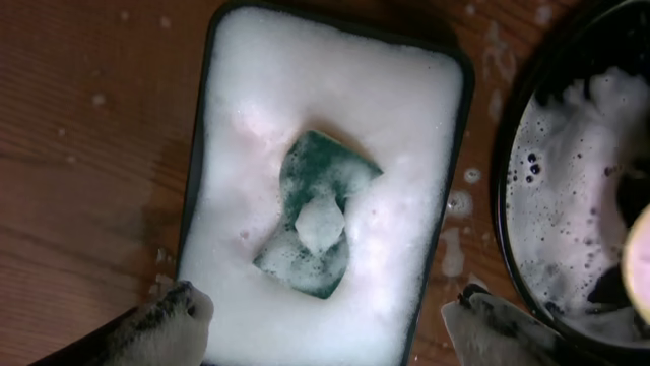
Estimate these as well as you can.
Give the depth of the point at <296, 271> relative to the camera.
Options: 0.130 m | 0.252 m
0.252 m
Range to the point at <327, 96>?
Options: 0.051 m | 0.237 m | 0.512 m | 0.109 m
0.237 m
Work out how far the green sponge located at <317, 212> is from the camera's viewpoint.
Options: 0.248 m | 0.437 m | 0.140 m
0.248 m
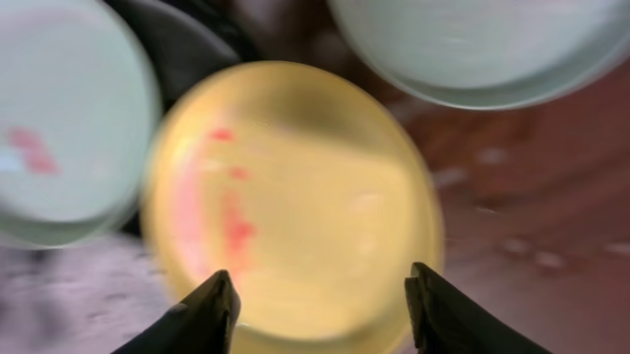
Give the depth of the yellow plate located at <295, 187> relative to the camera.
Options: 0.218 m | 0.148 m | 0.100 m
0.218 m
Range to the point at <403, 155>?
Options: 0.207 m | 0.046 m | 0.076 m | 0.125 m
0.207 m
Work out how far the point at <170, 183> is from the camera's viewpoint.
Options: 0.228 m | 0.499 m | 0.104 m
0.228 m
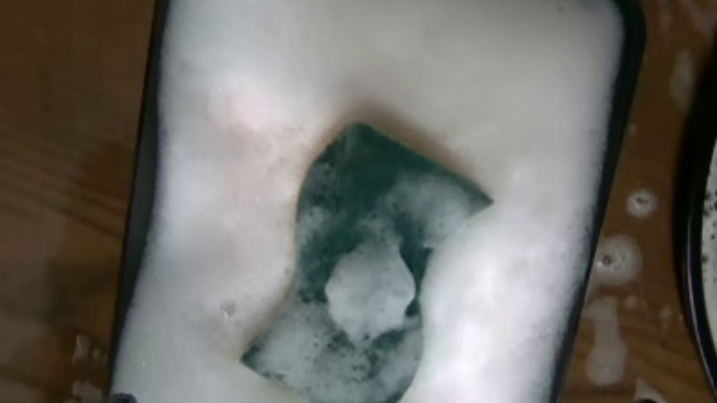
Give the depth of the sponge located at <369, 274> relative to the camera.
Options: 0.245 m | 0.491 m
0.245 m
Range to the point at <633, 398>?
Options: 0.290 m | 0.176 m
0.290 m
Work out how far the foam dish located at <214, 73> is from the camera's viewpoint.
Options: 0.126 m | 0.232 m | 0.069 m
0.232 m
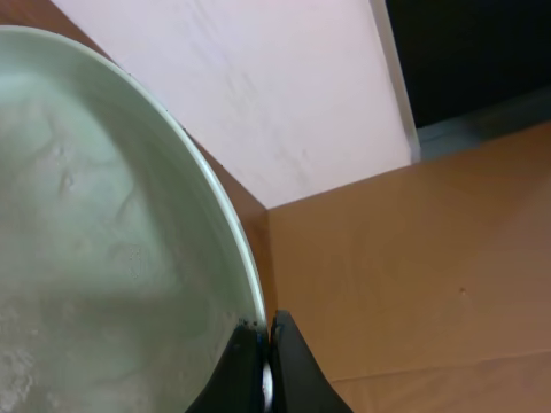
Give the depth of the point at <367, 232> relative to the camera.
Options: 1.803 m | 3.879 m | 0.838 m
0.838 m
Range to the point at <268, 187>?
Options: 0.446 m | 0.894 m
0.894 m
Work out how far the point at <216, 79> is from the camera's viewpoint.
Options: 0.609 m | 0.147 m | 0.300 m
0.609 m
